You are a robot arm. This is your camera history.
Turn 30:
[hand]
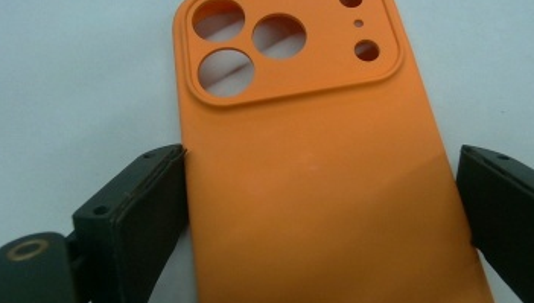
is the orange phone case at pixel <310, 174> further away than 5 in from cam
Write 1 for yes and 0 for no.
0
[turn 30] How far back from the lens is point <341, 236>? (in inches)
The camera is 3 in from point <341, 236>.
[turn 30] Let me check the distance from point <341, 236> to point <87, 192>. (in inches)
About 3 in, straight-line.
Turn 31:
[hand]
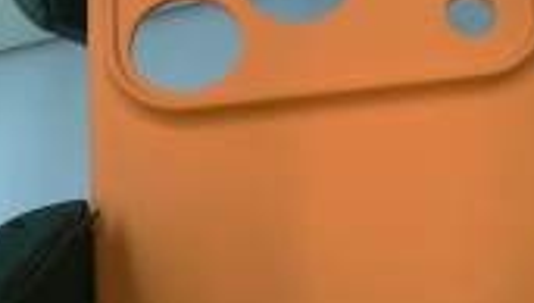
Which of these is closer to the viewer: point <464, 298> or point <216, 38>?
Point <464, 298>.
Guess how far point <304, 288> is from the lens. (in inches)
Close to 3 in.
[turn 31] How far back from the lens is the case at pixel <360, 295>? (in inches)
Depth: 3 in.
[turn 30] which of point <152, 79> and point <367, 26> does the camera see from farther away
It's point <152, 79>.
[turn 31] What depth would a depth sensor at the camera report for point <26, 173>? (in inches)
Its depth is about 11 in.
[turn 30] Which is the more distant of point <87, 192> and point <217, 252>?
I think point <87, 192>.
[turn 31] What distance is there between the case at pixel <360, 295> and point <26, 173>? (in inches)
Around 9 in.
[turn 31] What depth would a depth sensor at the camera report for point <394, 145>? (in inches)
Roughly 4 in from the viewpoint.
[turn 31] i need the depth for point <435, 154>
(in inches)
Maybe 4 in.
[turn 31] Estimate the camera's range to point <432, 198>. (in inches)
I'd estimate 3 in.
